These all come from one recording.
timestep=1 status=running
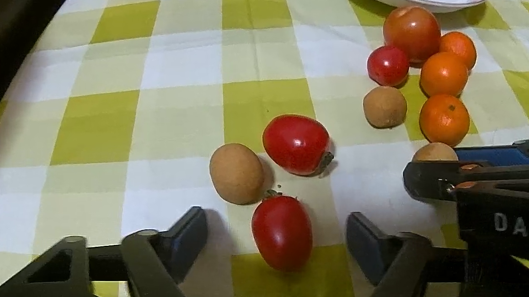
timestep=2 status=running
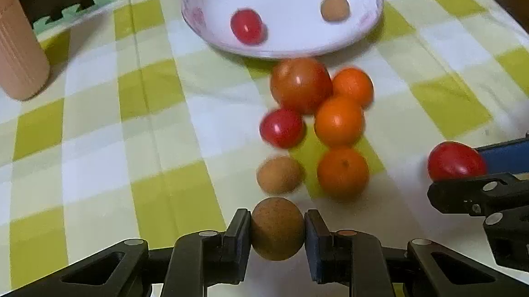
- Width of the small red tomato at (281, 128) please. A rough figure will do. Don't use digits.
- thirty-two millimetres
